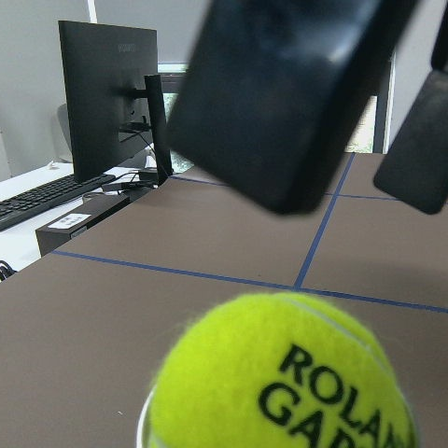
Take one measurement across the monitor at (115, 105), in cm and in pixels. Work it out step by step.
Physical size ≈ 31.1 cm
Opposite edges: (108, 25), (121, 164)
Size in pixels = √((121 − 108)² + (164 − 25)²) = 140 px
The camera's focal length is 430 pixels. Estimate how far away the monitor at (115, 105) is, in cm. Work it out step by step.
Distance = focal length × physical size / size in pixels = 430 × 31.1 / 140 = 95.5 cm
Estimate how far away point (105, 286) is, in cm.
59.6
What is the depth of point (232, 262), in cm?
65.4
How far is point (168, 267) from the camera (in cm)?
64.4
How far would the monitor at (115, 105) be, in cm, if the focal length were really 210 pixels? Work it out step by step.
Distance = focal length × physical size / size in pixels = 210 × 31.1 / 140 = 46.6 cm
